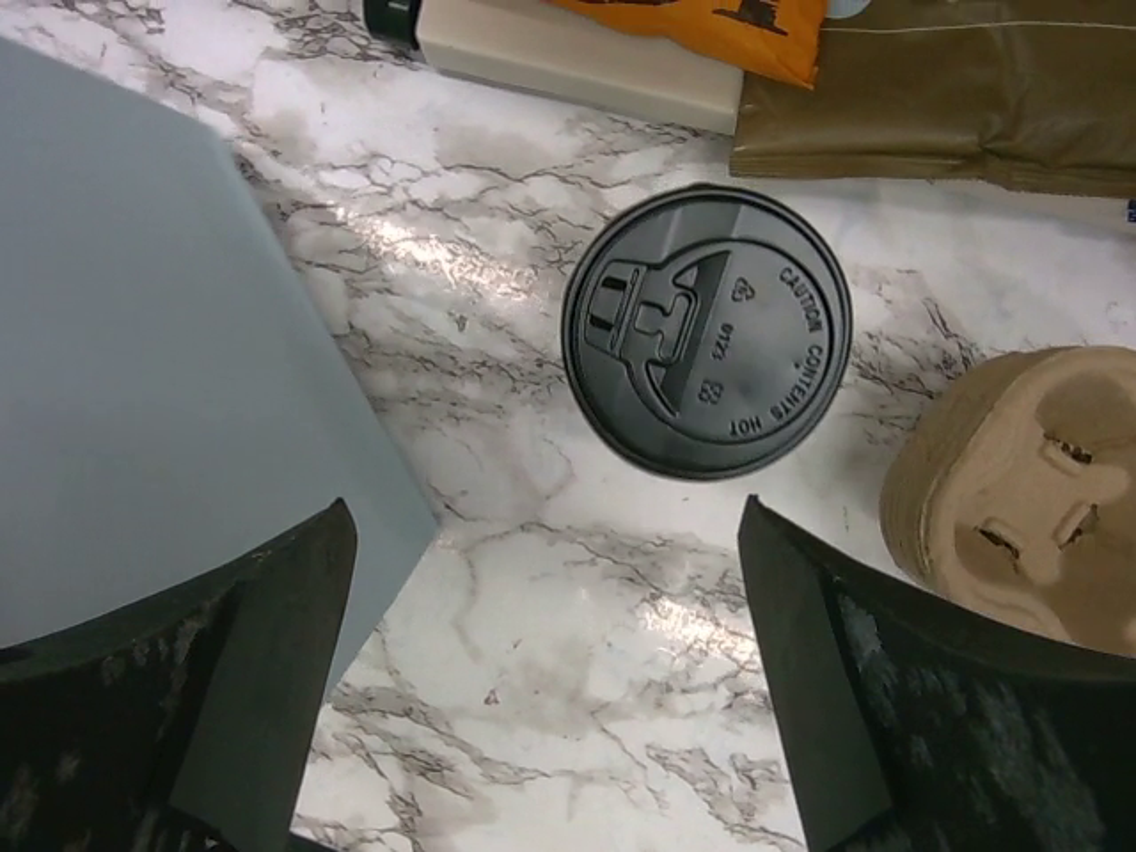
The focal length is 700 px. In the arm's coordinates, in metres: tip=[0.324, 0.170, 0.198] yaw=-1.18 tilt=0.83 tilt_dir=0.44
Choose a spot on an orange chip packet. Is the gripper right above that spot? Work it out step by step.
Orange chip packet: at (767, 36)
Spot straight below the gripper: (581, 454)
Error right in the picture ≈ 0.074 m
Error up in the picture ≈ 0.159 m
Picture right, in the arm's axes = (cos(yaw), sin(yaw)) = (cos(-1.18), sin(-1.18)) = (0.381, -0.925)
Picture up, in the arm's axes = (-sin(yaw), cos(yaw)) = (0.925, 0.381)
Move = error right × picture right + error up × picture up = 0.074 × (0.381, -0.925) + 0.159 × (0.925, 0.381) = (0.175, -0.008) m
Target = tip + move = (0.324, 0.170) + (0.175, -0.008) = (0.499, 0.162) m
Length of the move = √(0.175² + (-0.008)²) = 0.175 m
Lined up (within 0.02 m)? 0.175 ≥ 0.02, so no
